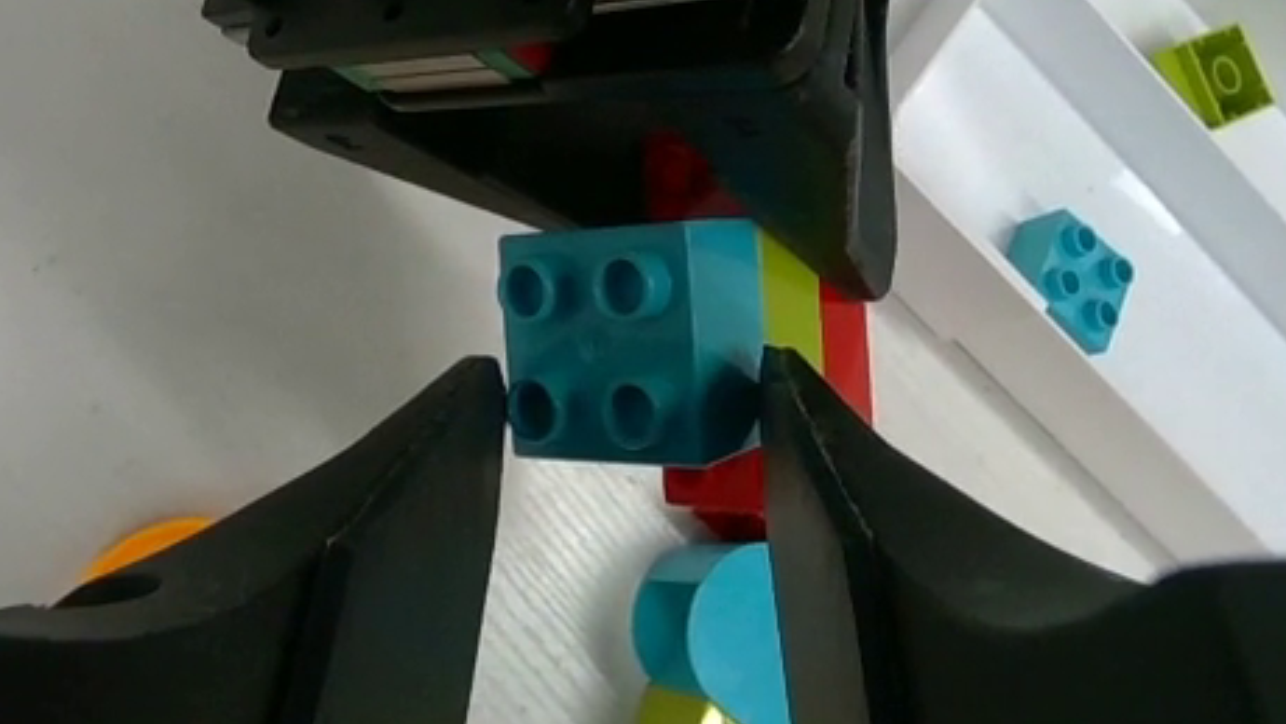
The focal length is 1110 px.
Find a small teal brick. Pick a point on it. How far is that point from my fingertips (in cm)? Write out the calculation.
Where the fingertips would meet: pixel (629, 377), depth ≈ 14.9 cm
Small teal brick: pixel (636, 322), depth ≈ 14.3 cm
Forward = object depth - fingertip depth = 14.3 - 14.9 = -0.6 cm
Right of the fingertips ≈ 0.1 cm
Down from the fingertips ≈ -0.8 cm
Total distance = √(forward² + right² + down²) = √((-0.6)² + 0.1² + (-0.8)²) = 1.0 cm
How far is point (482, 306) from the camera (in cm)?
26.8
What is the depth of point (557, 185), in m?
0.17
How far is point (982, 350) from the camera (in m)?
0.32
